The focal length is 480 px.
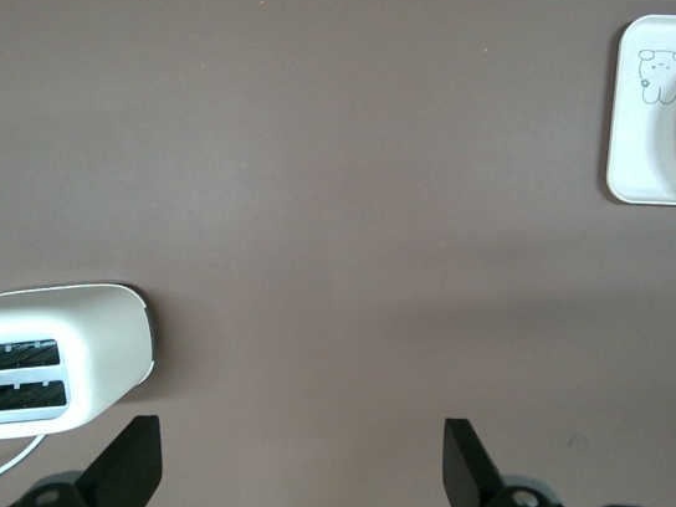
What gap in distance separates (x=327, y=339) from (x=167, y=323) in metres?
0.21

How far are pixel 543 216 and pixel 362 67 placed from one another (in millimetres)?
292

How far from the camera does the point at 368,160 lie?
60.1 cm

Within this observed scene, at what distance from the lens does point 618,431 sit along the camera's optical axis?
631 mm

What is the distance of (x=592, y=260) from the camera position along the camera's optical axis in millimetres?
612

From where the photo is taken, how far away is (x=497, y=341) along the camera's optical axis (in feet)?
2.04

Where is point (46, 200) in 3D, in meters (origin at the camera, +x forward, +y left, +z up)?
(0.604, 0.370, 0.067)

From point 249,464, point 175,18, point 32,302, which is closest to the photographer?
point 32,302

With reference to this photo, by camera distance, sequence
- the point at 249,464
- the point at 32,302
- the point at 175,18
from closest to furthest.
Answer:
the point at 32,302 → the point at 175,18 → the point at 249,464

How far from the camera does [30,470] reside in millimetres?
634

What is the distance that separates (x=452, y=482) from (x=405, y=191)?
48.8cm

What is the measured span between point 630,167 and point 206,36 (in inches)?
21.46

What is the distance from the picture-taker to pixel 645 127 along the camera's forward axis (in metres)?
0.59

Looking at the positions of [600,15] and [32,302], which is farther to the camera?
[600,15]

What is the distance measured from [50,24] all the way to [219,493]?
2.089 ft

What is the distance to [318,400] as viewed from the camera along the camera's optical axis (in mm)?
626

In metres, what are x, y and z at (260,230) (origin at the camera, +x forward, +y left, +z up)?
(0.608, 0.098, 0.029)

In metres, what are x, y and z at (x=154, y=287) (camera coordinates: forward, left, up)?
(0.614, 0.236, -0.044)

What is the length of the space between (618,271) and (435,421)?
0.30 meters

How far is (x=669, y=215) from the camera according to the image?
1.994 ft

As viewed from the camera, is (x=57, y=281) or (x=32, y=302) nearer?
(x=32, y=302)

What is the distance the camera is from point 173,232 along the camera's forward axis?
0.61 meters
